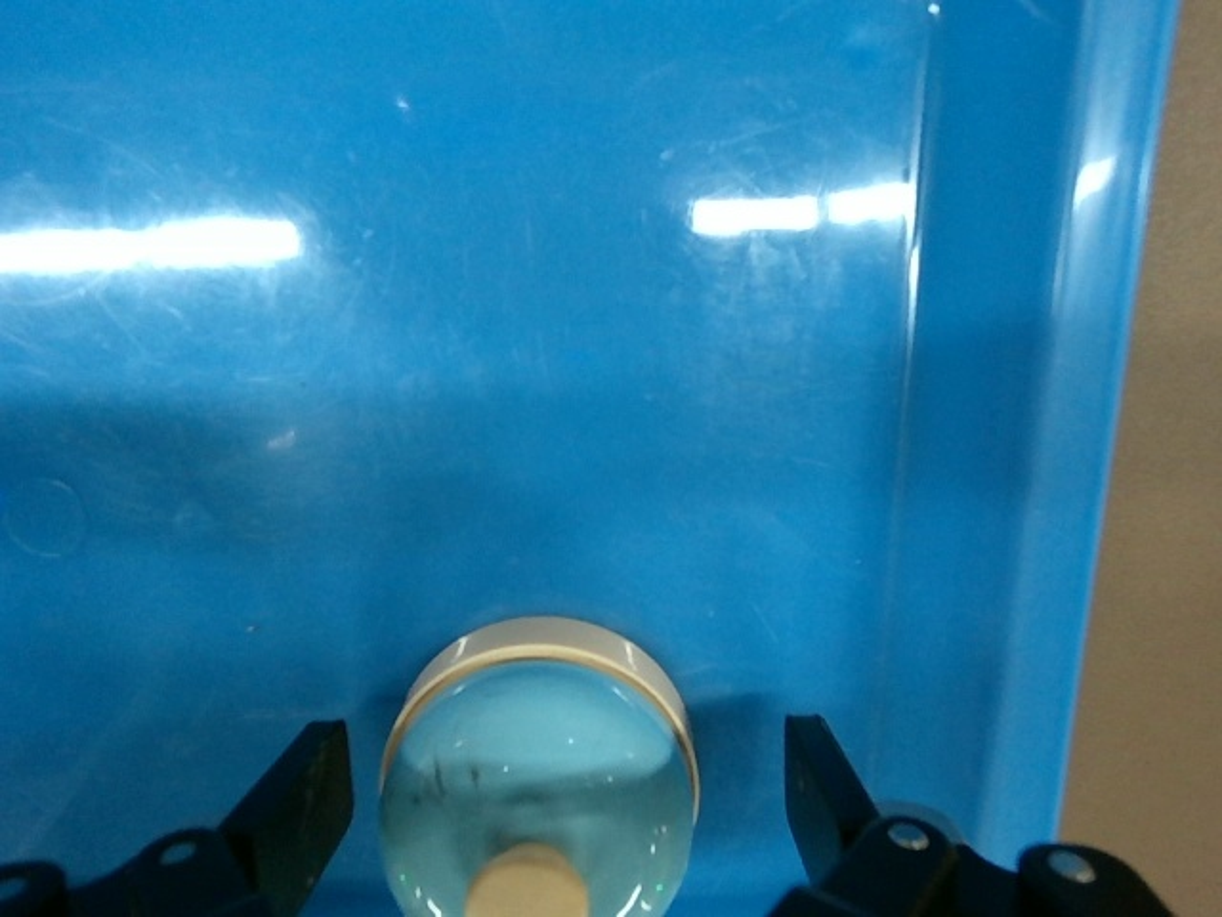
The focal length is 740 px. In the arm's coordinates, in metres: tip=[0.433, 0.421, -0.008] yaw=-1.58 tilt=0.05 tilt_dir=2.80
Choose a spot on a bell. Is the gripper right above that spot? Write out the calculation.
Bell: pixel (539, 784)
Spot straight below the gripper: (566, 730)
Error right in the image ~ -0.002 m
Error up in the image ~ 0.011 m, ignoring height (the point only appears below the landing spot because of the viewpoint)
Image right, in the arm's axes = (cos(yaw), sin(yaw)) = (cos(-1.58), sin(-1.58)) = (-0.009, -1.000)
Image up, in the arm's axes = (-sin(yaw), cos(yaw)) = (1.000, -0.009)
Move = error right * image right + error up * image up = -0.002 * (-0.009, -1.000) + 0.011 * (1.000, -0.009) = (0.011, 0.002) m
Target = tip + move = (0.433, 0.421) + (0.011, 0.002) = (0.444, 0.423) m
Distance to move = sqrt(0.011**2 + 0.002**2) = 0.011 m
Lined up (within 0.02 m)? 0.011 < 0.02, so yes
